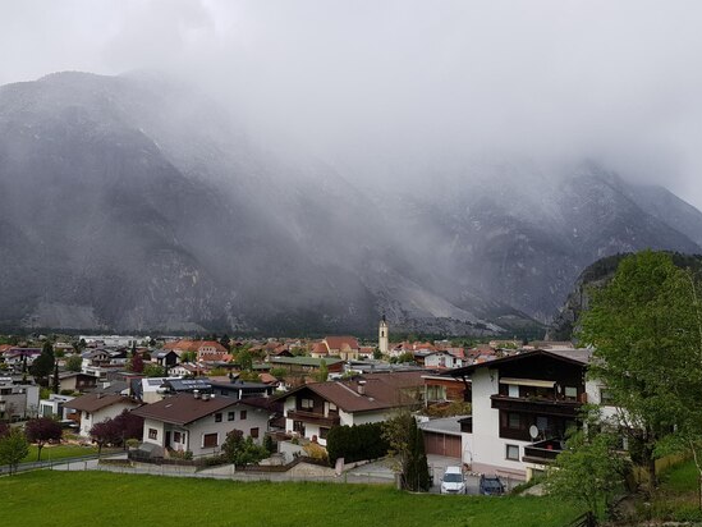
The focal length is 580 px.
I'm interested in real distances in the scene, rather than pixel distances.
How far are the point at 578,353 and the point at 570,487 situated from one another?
22.4 m

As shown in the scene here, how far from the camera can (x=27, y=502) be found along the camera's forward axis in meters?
34.0

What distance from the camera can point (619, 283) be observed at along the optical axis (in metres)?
24.0

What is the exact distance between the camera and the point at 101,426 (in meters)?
52.9

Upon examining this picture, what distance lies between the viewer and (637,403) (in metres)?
17.0

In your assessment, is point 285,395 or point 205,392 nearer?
point 285,395

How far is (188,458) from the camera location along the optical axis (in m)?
43.9

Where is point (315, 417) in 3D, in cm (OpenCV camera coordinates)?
(-286, 1226, 4647)

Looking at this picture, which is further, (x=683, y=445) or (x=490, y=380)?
(x=490, y=380)

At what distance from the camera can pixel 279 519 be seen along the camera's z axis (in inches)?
993

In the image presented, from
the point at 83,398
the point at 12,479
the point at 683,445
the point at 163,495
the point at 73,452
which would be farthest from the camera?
the point at 83,398

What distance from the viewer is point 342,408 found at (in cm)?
4428

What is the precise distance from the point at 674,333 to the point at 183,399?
45275 millimetres

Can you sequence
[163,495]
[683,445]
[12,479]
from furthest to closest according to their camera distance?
1. [12,479]
2. [163,495]
3. [683,445]

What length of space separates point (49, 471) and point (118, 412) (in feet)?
70.5

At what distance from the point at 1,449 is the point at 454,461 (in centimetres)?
3461

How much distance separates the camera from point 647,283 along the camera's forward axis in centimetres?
2577

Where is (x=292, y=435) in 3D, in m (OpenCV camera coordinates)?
(-4.88, 14.24, 48.34)

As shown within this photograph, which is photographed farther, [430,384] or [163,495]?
[430,384]

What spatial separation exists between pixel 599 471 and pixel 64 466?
44547mm

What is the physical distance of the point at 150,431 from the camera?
2021 inches

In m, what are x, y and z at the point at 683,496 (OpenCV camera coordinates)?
(10.98, 7.72, 19.60)

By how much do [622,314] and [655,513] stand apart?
6.17 meters
